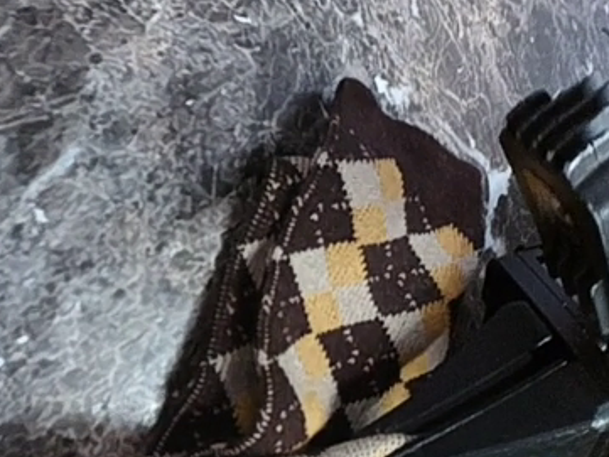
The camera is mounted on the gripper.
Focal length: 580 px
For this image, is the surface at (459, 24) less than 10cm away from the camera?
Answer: no
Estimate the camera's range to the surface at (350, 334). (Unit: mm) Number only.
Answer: 162
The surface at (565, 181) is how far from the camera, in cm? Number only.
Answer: 9.8
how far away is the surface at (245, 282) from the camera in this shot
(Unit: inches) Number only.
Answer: 6.0
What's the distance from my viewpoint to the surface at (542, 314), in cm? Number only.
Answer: 15.7
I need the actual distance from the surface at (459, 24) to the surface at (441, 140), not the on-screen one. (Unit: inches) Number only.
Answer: 2.4
